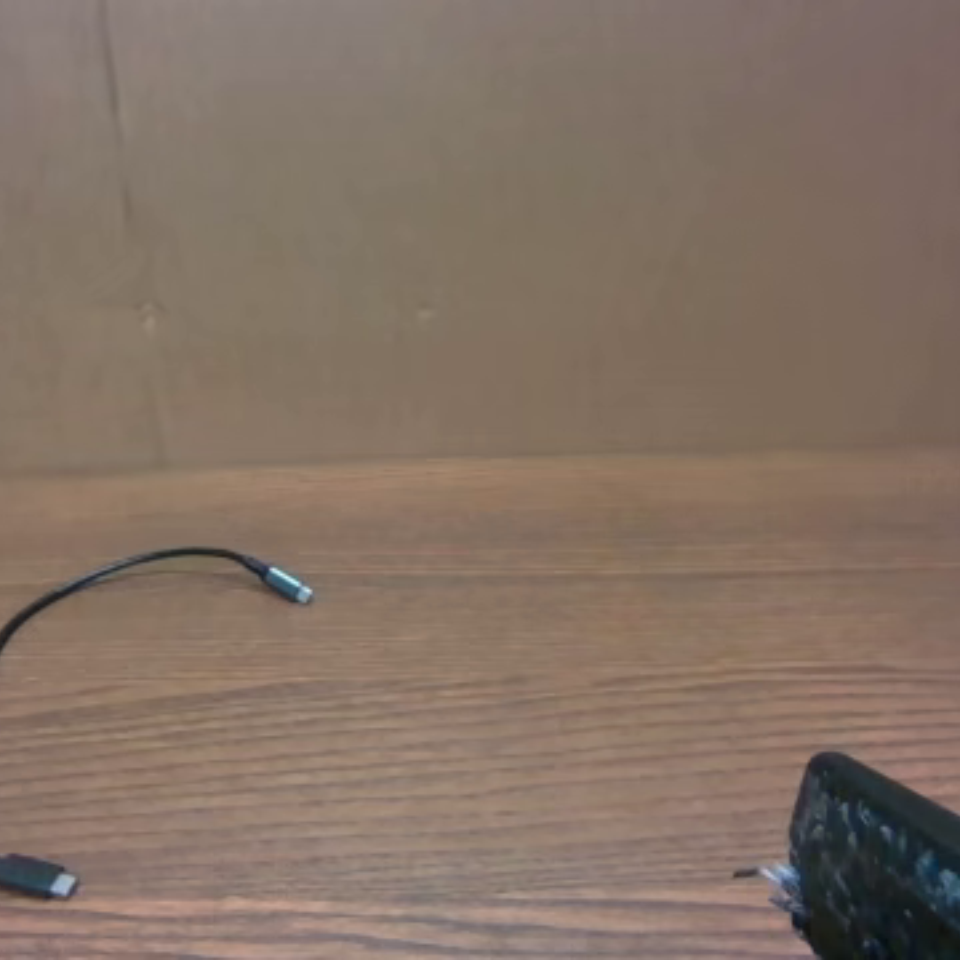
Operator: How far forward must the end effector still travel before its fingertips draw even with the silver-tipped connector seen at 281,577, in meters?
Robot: 0.338 meters or so.
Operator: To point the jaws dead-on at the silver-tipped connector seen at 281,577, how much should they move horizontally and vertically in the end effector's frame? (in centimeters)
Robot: Go 5.5 centimeters to the left and 17.8 centimeters down.
